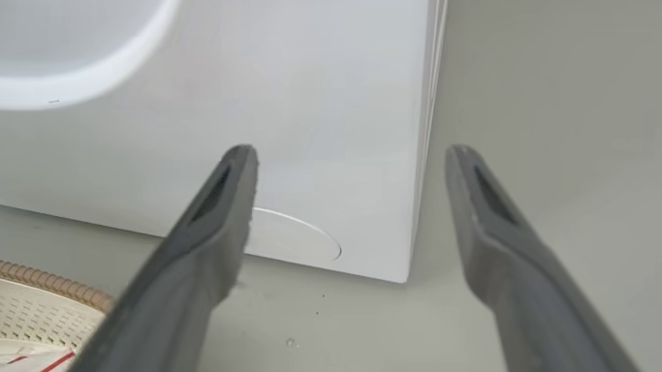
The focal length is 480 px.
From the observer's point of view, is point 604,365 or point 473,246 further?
point 473,246

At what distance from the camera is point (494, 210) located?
90 millimetres

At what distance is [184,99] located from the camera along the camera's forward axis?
267 millimetres

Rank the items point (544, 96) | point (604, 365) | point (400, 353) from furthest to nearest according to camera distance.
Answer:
1. point (544, 96)
2. point (400, 353)
3. point (604, 365)

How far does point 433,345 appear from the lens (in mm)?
444

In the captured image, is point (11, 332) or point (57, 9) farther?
point (11, 332)

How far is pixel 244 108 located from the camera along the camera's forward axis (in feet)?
0.859

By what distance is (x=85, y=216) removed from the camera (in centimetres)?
50.3

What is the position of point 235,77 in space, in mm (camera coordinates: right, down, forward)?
(-49, -56, 239)

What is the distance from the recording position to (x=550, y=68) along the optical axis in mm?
596

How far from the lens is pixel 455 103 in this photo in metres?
0.587

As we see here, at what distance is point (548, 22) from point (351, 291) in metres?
0.467

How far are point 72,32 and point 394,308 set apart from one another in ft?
1.156

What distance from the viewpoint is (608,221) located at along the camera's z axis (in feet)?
1.582

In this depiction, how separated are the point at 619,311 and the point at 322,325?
27.3 centimetres

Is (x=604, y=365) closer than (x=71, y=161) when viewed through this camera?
Yes

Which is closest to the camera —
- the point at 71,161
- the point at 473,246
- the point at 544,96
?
the point at 473,246

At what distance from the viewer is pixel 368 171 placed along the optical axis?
0.290 meters

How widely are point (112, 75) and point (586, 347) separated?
0.905 feet

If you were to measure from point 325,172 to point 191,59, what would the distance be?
0.362ft

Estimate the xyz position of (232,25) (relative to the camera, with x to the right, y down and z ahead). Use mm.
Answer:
(-45, -72, 208)

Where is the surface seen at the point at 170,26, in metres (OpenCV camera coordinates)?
(-0.076, -0.075, 0.217)

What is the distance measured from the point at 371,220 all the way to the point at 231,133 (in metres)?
0.122
